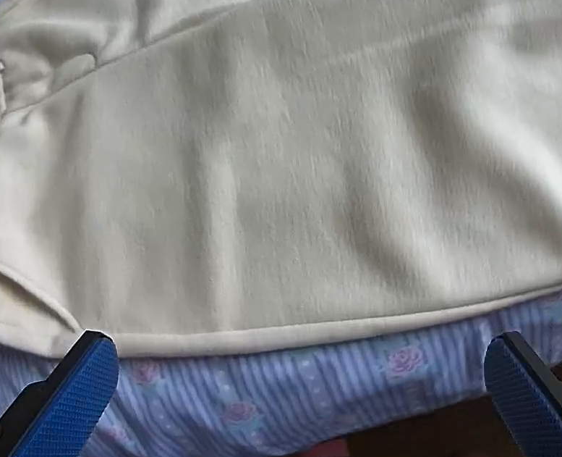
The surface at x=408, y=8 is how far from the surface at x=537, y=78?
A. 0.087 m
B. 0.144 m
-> A. 0.087 m
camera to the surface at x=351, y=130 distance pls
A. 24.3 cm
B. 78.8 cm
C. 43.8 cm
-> A. 24.3 cm
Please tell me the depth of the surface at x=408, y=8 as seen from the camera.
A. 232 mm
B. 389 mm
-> A. 232 mm
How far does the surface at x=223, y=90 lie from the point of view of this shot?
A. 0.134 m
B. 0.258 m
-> B. 0.258 m
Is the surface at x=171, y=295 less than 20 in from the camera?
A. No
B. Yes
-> B. Yes
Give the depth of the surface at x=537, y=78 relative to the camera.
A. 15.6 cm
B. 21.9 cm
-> B. 21.9 cm
